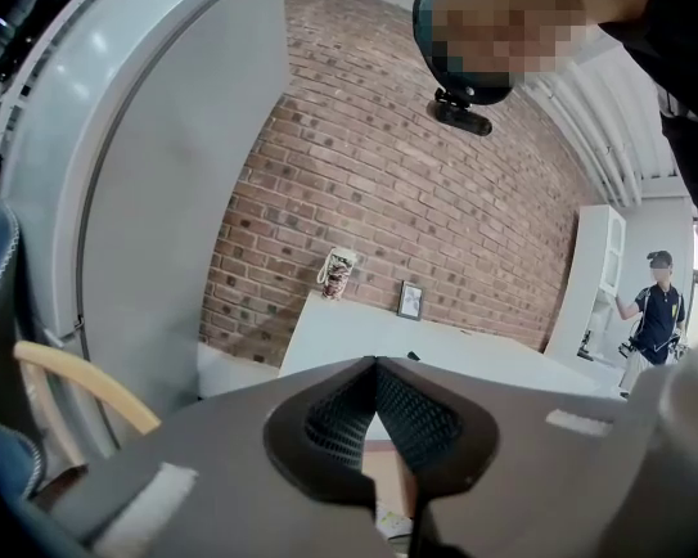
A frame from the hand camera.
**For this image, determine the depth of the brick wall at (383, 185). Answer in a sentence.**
The camera depth at the brick wall at (383, 185) is 708 mm.

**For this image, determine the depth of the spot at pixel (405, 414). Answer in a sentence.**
The camera depth at the spot at pixel (405, 414) is 80 mm.

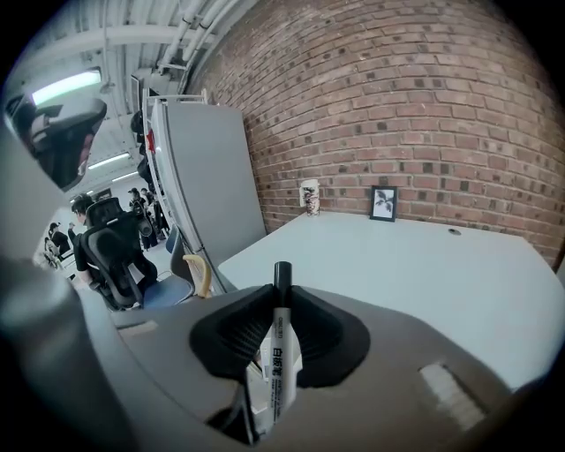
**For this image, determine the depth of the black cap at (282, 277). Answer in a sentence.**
The camera depth at the black cap at (282, 277) is 111 mm.

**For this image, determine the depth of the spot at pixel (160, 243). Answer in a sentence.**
The camera depth at the spot at pixel (160, 243) is 2579 mm.

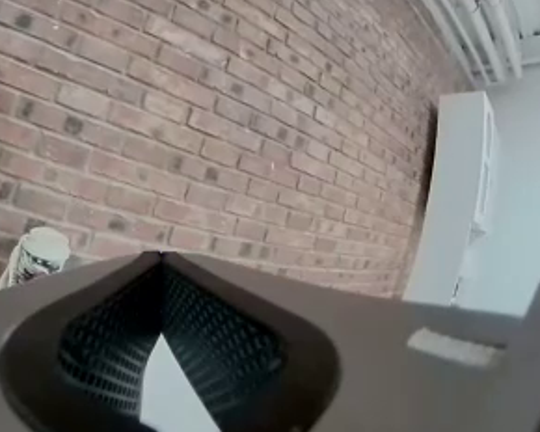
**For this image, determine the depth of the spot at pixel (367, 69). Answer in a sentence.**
The camera depth at the spot at pixel (367, 69) is 1067 mm.

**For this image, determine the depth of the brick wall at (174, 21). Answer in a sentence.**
The camera depth at the brick wall at (174, 21) is 515 mm.

